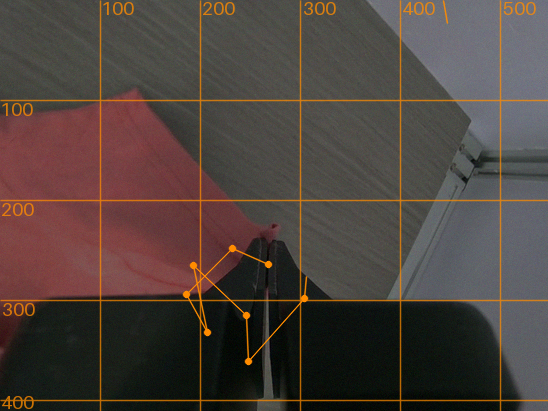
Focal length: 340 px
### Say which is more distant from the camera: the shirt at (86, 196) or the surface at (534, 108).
The surface at (534, 108).

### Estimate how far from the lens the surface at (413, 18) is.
About 13.1 inches.

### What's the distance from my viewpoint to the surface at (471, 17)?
11.9 inches from the camera.

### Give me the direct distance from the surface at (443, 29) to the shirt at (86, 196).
I'd say 14.2 inches.

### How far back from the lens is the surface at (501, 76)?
13.7 inches.

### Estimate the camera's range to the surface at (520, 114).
Close to 15.1 inches.

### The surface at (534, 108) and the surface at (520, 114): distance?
About 0.8 inches apart.

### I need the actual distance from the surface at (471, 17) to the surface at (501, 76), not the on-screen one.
About 3.2 inches, straight-line.

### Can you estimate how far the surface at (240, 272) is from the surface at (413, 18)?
Just about 13.6 inches.

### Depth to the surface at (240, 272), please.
The depth is 4.0 inches.

